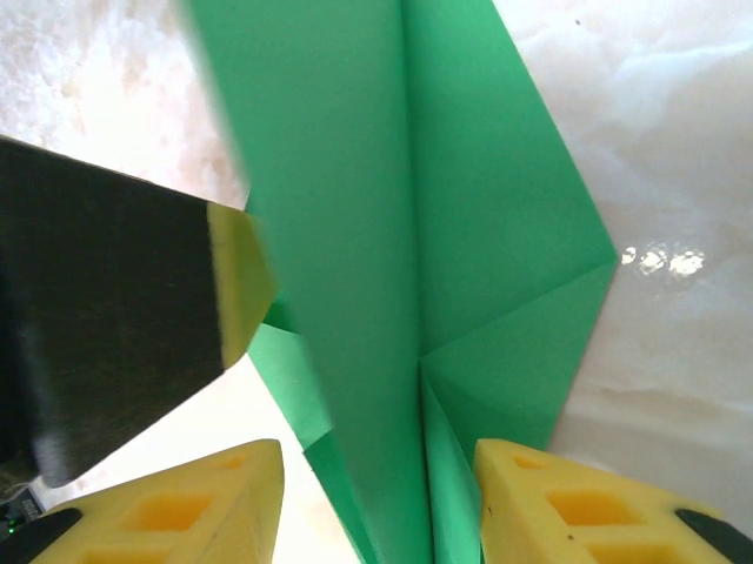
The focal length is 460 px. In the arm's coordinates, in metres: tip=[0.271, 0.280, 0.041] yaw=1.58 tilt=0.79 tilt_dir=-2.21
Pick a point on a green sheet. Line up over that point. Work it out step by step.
Green sheet: pixel (440, 249)
Where the gripper would land: (448, 429)
Gap right in the image ~ -0.004 m
Gap up in the image ~ 0.045 m
Image right, in the arm's axes = (cos(yaw), sin(yaw)) = (cos(1.58), sin(1.58)) = (-0.009, 1.000)
Image up, in the arm's axes = (-sin(yaw), cos(yaw)) = (-1.000, -0.009)
Move = gap right * image right + gap up * image up = -0.004 * (-0.009, 1.000) + 0.045 * (-1.000, -0.009) = (-0.045, -0.004) m
Goal = tip + move = (0.271, 0.280) + (-0.045, -0.004) = (0.226, 0.276) m
Length of the move = sqrt((-0.045)**2 + (-0.004)**2) = 0.045 m
Lined up already (within 0.02 m)? 0.045 >= 0.02, so no
